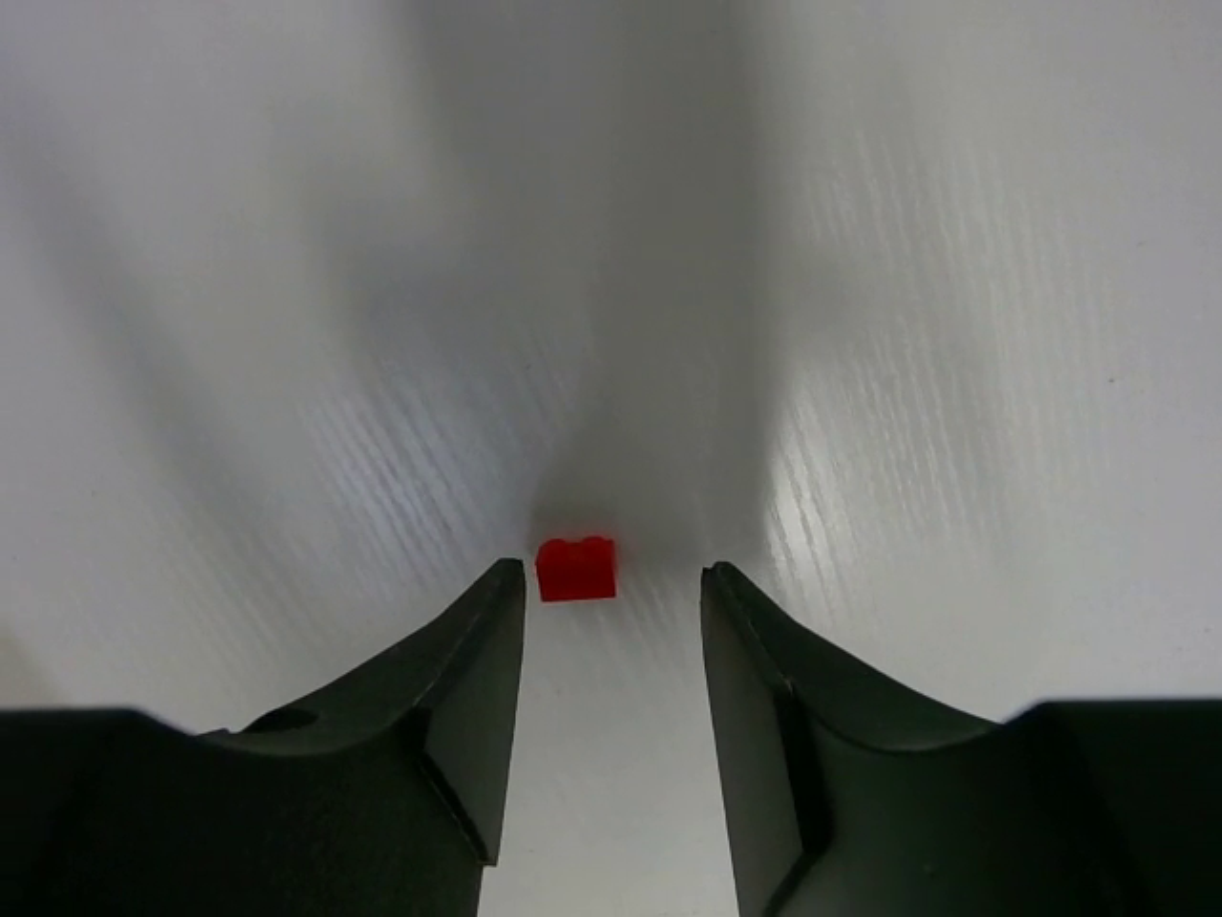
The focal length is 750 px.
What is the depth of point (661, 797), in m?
0.181
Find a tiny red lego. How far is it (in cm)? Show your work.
Position in the image: (575, 568)
Edge pixels: (573, 540), (577, 601)
Span in pixels = √((577 - 573)² + (601 - 540)²) = 61 px
Actual span ≈ 1.3 cm
Depth = focal length · actual span / span in pixels = 750 · 1.3 / 61 = 16.0 cm
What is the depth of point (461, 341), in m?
0.144
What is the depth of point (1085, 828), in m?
0.033
